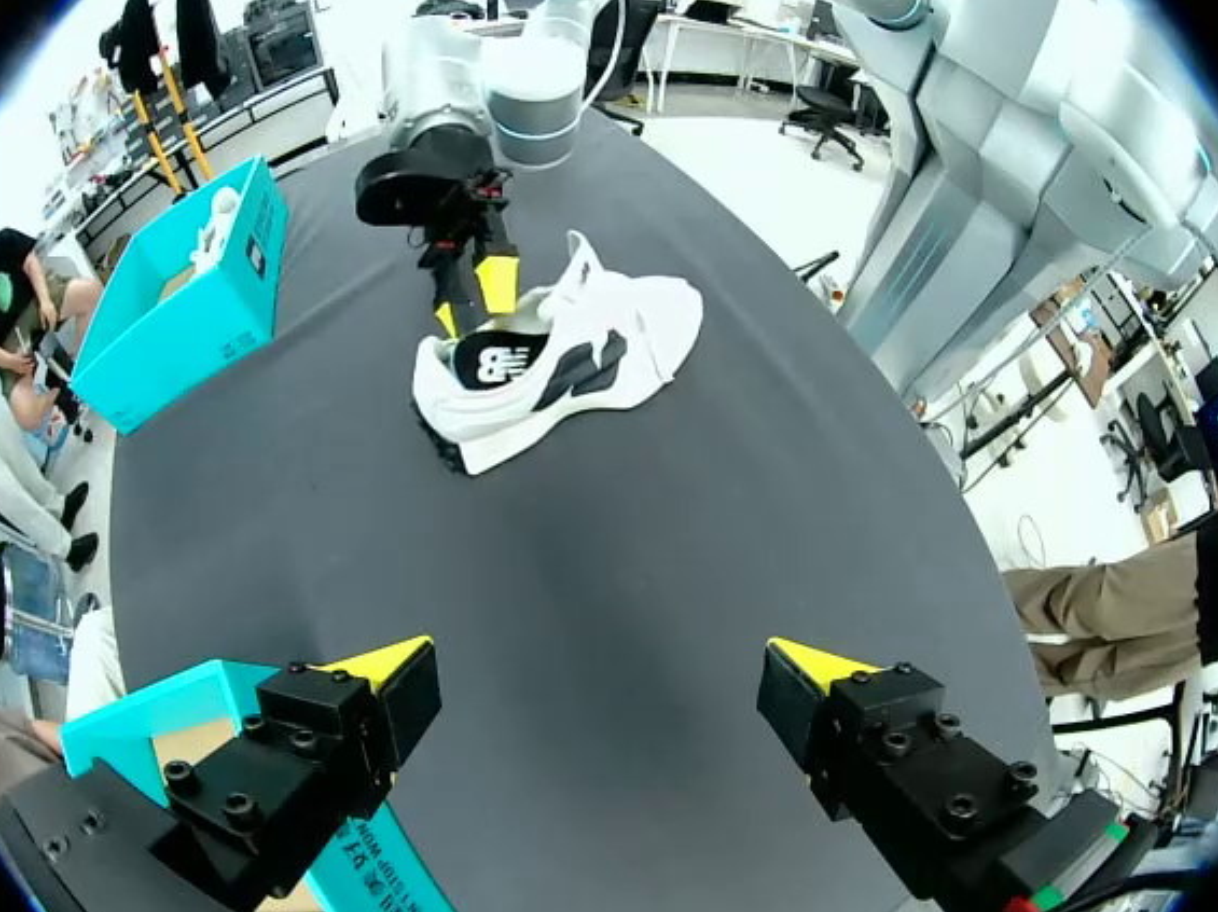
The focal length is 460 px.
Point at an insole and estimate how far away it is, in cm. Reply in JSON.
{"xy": [488, 356], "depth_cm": 33.9}
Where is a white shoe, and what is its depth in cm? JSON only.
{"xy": [598, 339], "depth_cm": 36.0}
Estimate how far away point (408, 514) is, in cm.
36.7
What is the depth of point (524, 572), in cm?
35.5
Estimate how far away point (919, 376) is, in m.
0.729
